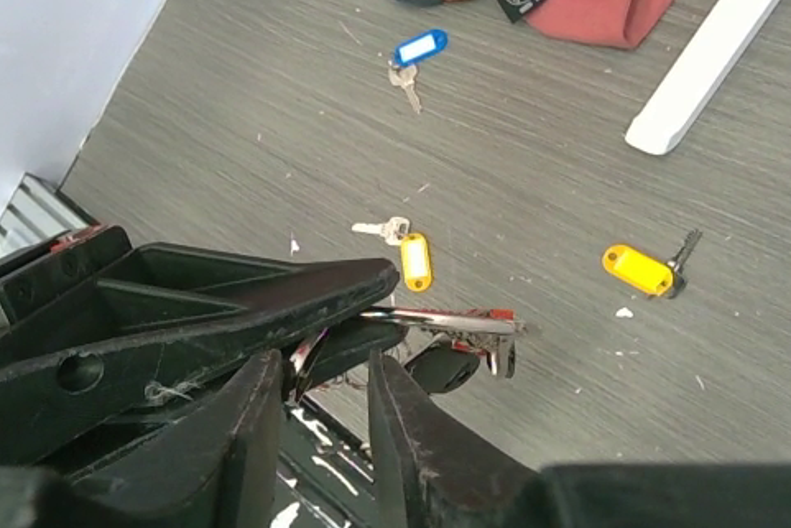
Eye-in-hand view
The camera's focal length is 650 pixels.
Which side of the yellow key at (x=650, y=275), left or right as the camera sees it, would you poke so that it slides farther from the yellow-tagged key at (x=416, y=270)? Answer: Left.
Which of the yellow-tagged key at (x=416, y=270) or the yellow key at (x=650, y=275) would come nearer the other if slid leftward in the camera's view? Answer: The yellow key.
